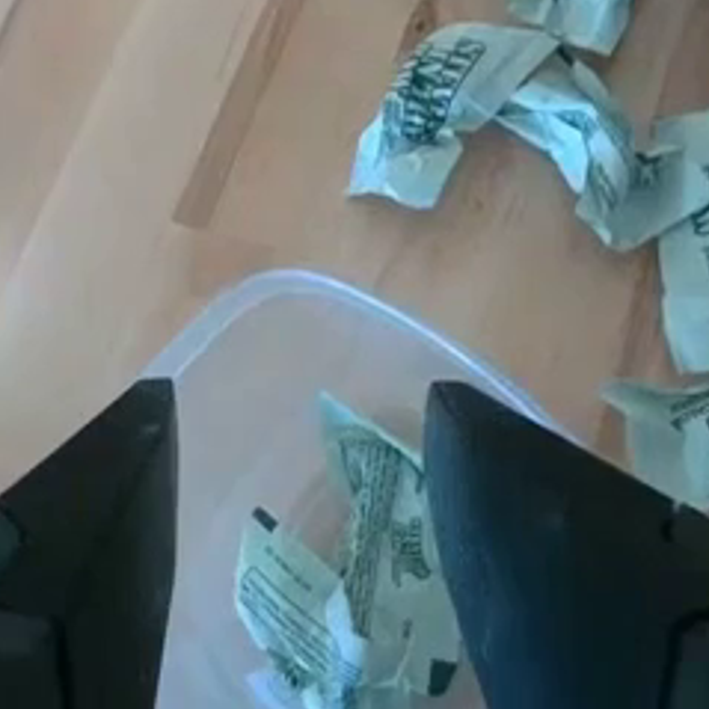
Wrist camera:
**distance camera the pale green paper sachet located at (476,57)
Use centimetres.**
21.8 centimetres

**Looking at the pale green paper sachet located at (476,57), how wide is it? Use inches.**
0.8 inches

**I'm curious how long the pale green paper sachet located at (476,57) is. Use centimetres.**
4.8 centimetres

